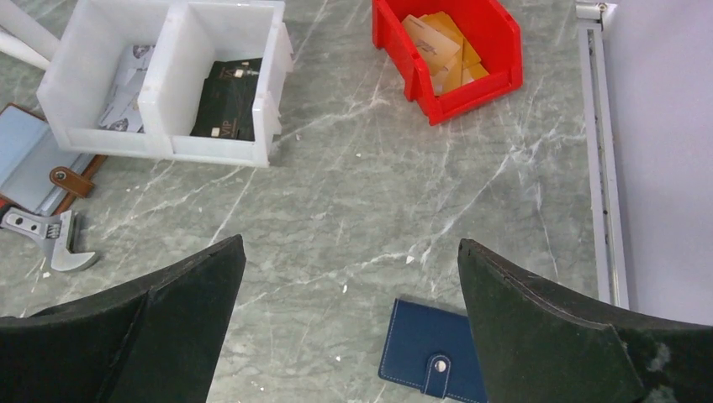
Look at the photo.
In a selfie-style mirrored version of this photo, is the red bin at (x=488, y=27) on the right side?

No.

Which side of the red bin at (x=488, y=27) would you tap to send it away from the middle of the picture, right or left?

Left.

